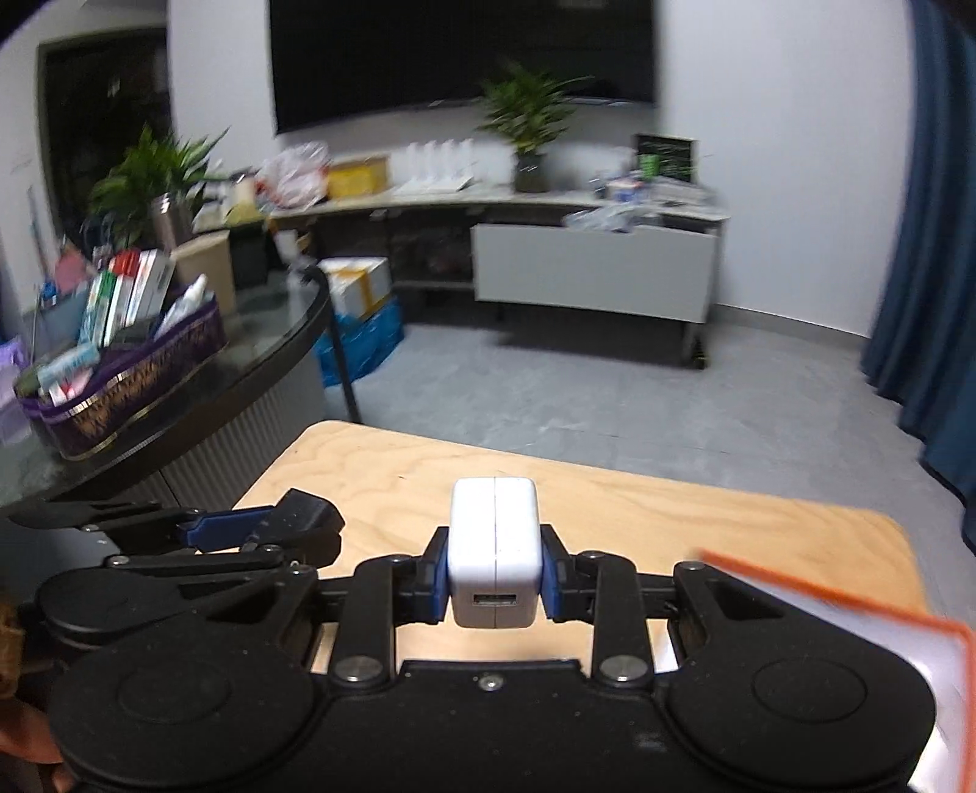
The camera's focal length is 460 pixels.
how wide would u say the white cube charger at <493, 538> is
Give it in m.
approx. 0.024 metres

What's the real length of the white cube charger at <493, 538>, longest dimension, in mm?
approx. 45 millimetres

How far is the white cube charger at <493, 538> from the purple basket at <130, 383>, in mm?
approx. 432 millimetres

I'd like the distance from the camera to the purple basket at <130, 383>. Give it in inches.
approx. 13.6 inches

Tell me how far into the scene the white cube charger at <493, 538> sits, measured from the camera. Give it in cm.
approx. 11.8 centimetres

